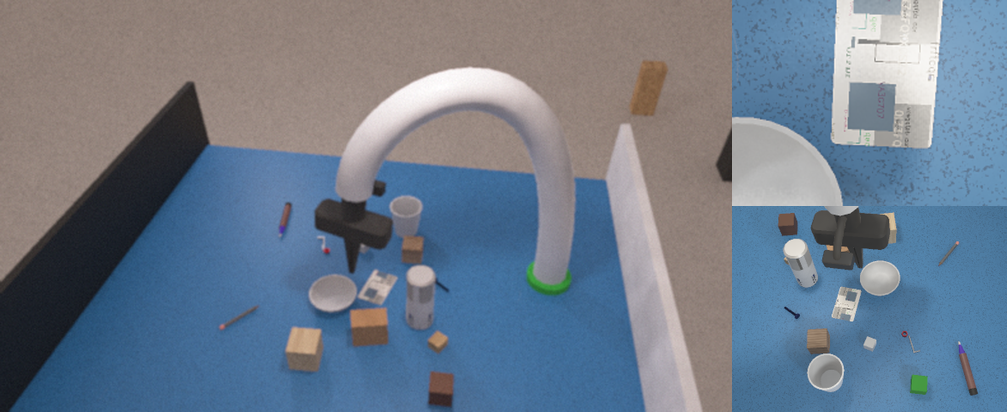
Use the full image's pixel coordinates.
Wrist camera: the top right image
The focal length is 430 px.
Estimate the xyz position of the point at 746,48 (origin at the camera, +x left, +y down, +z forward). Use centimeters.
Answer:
(6.5, -2.9, 22.4)

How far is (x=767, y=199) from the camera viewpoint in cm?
23.8

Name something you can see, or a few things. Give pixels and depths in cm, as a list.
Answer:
- card [885, 64]: 22.8 cm

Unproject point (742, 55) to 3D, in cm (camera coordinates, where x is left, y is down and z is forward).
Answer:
(6.8, -2.5, 22.4)

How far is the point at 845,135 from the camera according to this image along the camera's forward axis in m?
0.24

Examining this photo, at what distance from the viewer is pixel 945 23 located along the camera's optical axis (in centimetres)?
22.6

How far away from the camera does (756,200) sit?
23.8cm

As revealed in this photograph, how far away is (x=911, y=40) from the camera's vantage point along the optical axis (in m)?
0.23

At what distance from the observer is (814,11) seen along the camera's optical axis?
0.22 meters

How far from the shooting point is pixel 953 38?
0.23m

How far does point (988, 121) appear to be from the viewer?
0.782 feet
